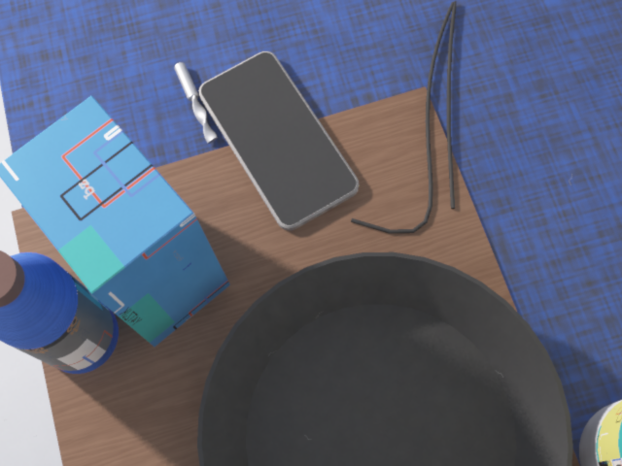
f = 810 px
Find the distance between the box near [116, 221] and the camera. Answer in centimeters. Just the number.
45.3
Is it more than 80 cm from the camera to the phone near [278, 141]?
no
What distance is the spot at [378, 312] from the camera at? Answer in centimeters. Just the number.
58.8
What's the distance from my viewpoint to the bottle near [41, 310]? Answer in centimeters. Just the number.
46.9
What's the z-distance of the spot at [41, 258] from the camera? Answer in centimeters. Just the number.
48.7
